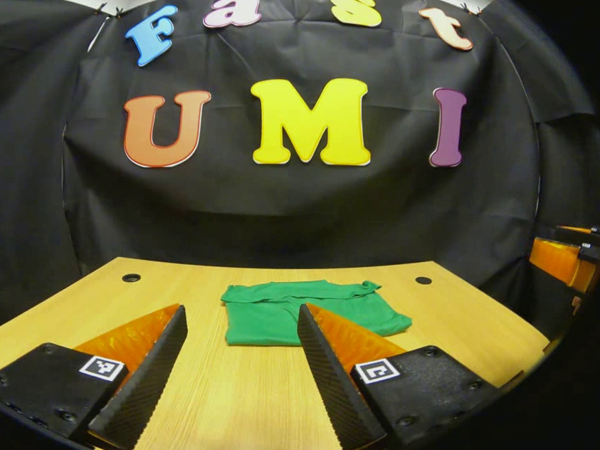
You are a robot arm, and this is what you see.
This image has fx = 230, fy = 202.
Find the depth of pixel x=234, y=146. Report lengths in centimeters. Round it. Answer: Roughly 60 centimeters.
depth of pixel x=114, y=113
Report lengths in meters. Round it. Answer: Roughly 0.49 meters.
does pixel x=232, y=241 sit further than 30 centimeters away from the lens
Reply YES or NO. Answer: YES.
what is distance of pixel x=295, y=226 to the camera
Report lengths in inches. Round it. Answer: Roughly 27 inches.
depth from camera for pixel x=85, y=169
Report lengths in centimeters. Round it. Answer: Roughly 52 centimeters.
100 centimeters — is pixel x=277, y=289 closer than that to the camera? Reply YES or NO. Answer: YES.
